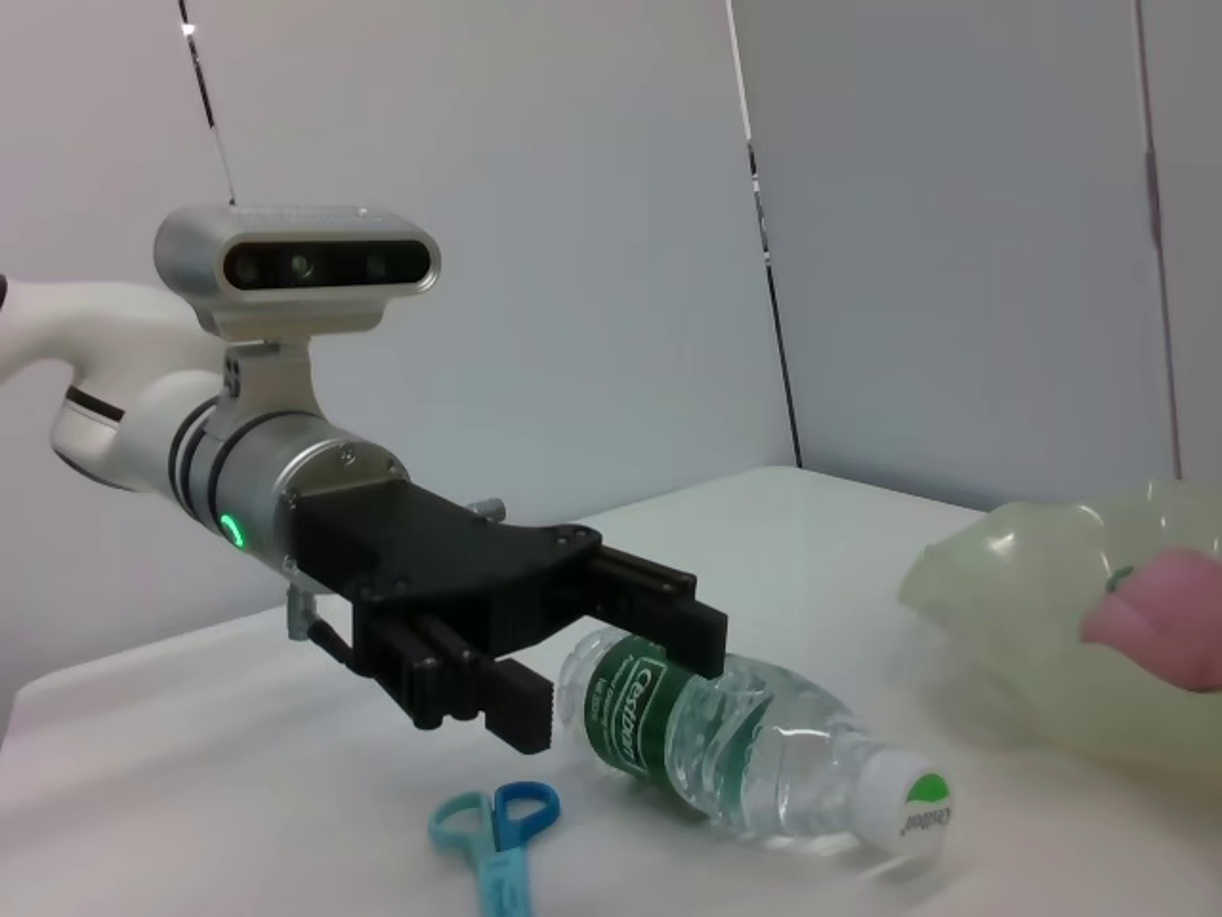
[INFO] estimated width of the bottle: 63 millimeters
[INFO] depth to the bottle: 411 millimeters
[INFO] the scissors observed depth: 458 millimeters
